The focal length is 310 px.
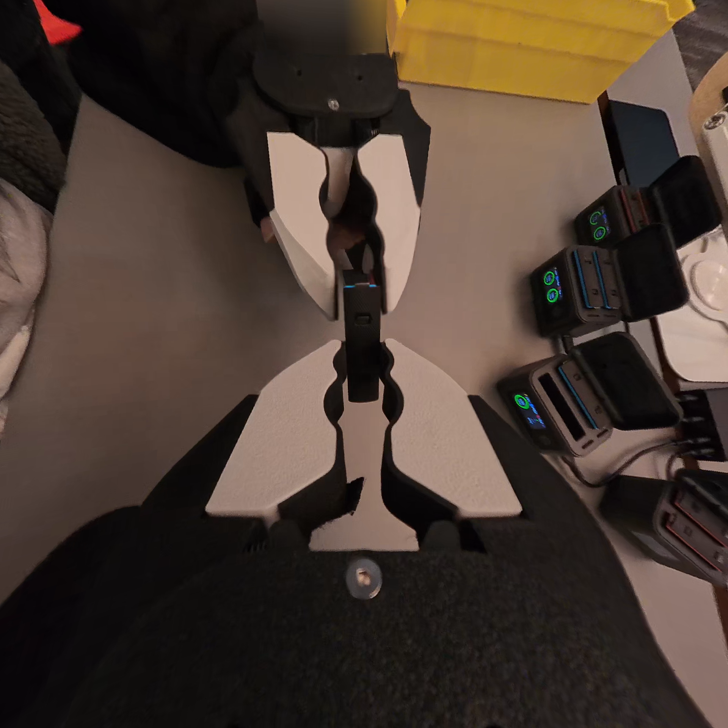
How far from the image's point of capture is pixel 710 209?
0.264 metres

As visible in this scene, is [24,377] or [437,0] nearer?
[24,377]

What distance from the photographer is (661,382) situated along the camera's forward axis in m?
0.212

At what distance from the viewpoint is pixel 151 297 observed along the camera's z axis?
25.1 centimetres

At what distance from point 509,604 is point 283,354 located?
236 mm

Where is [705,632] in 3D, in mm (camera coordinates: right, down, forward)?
(305, 240, 273)

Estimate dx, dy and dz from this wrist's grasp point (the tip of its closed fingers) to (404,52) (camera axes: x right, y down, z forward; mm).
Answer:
(42, -320, 178)

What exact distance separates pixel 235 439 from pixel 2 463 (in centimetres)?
25.3

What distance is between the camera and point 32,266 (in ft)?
0.728

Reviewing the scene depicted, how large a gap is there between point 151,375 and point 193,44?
0.813 feet

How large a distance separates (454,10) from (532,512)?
431 mm

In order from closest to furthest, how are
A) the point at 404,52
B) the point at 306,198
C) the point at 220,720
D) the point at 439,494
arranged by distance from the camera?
1. the point at 220,720
2. the point at 439,494
3. the point at 306,198
4. the point at 404,52

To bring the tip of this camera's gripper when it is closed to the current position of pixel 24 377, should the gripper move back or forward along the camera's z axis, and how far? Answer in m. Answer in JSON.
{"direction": "forward", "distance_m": 0.078}

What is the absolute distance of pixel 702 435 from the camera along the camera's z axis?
0.991ft

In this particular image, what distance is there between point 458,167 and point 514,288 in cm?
15.1

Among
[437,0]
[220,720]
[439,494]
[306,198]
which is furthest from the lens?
[437,0]

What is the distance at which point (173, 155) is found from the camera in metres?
0.282

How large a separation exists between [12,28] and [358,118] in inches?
10.03

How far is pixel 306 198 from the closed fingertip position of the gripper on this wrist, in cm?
7.3

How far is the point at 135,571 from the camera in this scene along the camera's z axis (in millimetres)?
54

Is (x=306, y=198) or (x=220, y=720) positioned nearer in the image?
(x=220, y=720)

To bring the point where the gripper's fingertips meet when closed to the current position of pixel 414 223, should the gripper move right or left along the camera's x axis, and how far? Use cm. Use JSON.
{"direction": "right", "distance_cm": 2.4}

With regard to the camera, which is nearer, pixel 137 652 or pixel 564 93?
pixel 137 652

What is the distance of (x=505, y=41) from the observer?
0.318 metres

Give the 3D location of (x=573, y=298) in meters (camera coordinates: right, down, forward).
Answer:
(0.183, -0.057, 0.266)

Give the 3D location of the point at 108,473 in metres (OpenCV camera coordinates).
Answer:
(-0.183, 0.078, 0.218)

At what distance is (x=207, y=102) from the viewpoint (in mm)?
250
